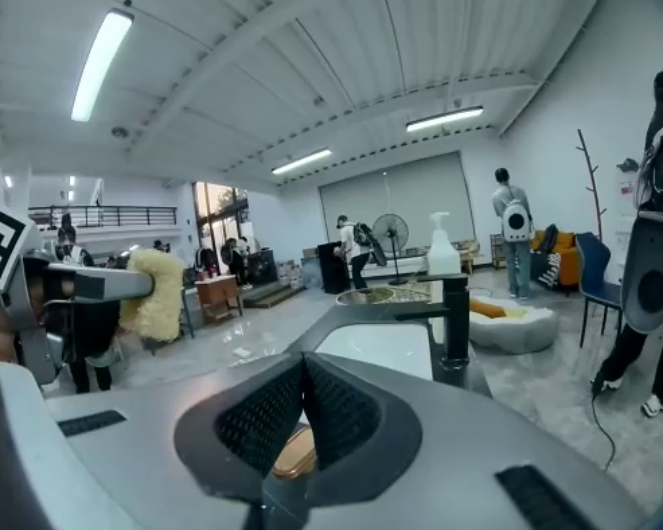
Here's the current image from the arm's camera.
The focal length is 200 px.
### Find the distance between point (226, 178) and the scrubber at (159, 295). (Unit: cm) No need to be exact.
approximately 449cm

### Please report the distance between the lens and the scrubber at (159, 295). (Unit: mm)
approximately 169mm

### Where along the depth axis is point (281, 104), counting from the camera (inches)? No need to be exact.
approximately 84in

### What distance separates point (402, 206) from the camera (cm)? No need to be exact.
approximately 448cm

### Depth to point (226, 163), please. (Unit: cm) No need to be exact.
approximately 333cm

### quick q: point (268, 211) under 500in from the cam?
yes

